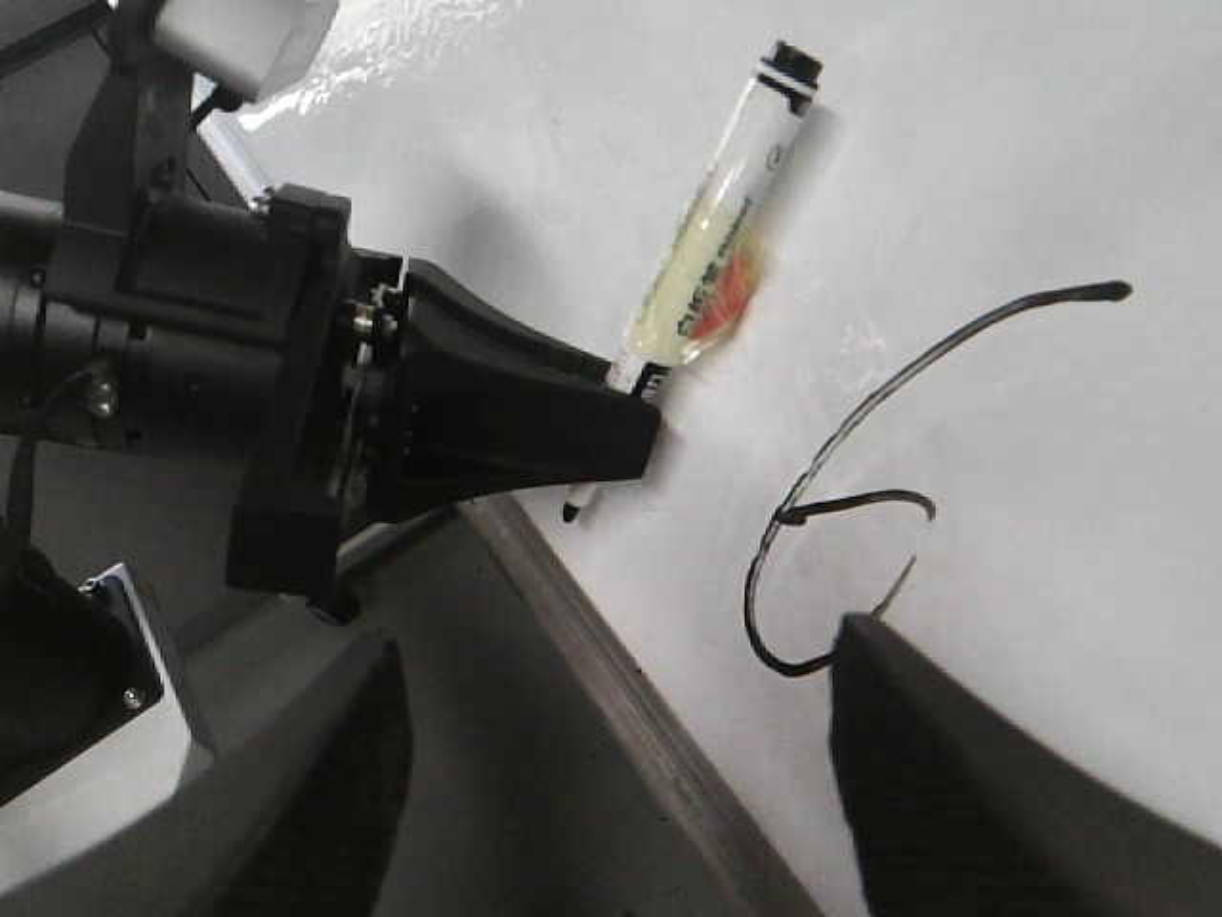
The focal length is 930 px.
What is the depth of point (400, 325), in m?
0.220
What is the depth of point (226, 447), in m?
0.207
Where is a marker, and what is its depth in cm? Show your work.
Position in the image: (707, 281)
Endpoints: (646, 400), (813, 58)
Apparent span = sqrt((813 - 646)^2 + (400 - 58)^2) = 381 px
Physical span: about 9.5 cm
Distance from the camera = focal length * physical span / apparent span = 930 * 9.5 / 381 = 23.2 cm
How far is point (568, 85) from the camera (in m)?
0.313
